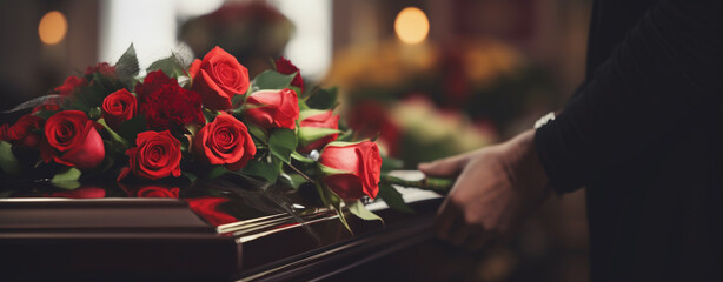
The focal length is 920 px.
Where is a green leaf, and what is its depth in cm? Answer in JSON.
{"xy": [271, 80], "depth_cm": 97.0}
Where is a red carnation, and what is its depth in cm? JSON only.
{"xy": [167, 102], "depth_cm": 84.2}
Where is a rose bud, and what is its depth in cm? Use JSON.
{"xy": [218, 79], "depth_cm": 88.0}
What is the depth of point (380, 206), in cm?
94.7
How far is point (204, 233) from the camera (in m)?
0.709
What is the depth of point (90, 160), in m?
0.853
